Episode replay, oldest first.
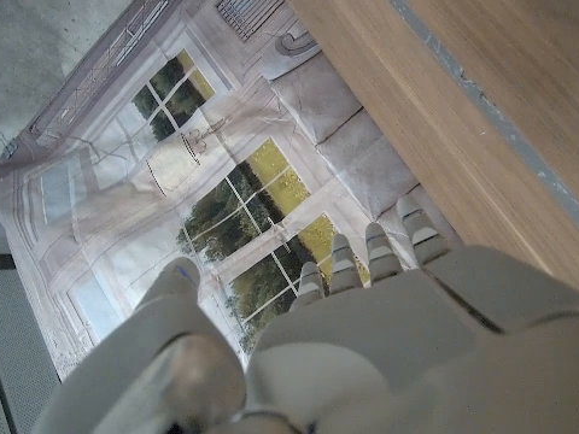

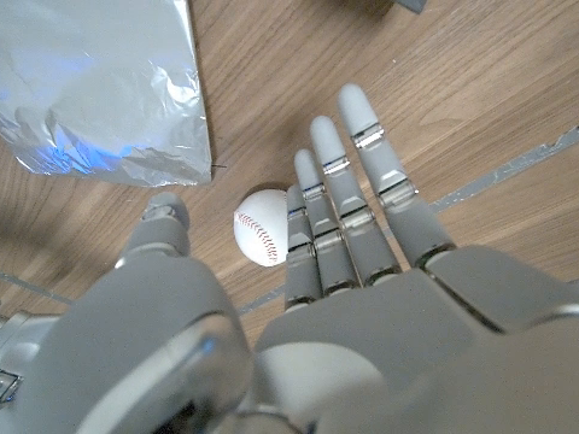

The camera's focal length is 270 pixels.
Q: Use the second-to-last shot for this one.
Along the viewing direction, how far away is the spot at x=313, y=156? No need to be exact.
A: That's 55 cm.
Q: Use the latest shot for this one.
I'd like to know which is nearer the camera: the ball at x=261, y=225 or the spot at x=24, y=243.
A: The nearer one is the ball at x=261, y=225.
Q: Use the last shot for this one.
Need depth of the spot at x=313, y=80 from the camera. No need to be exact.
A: I'd say 22 cm.
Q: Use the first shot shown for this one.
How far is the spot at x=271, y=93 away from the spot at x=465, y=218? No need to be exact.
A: Roughly 46 cm in a straight line.
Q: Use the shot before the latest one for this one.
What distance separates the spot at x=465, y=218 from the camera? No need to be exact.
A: About 39 cm from the camera.
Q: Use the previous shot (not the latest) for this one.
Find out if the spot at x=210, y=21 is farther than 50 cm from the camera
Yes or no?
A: Yes
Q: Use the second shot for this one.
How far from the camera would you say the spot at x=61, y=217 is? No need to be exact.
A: 33 cm from the camera.
